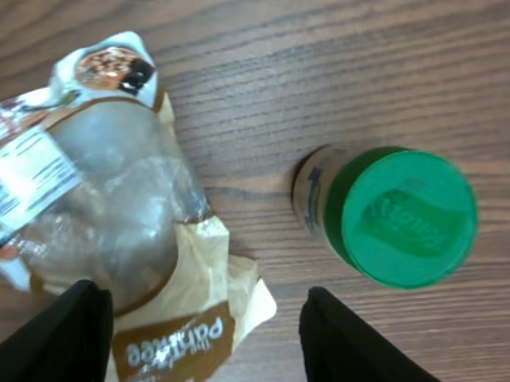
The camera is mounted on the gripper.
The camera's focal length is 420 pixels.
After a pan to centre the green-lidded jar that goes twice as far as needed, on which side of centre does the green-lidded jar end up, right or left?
left
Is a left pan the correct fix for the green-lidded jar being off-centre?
no
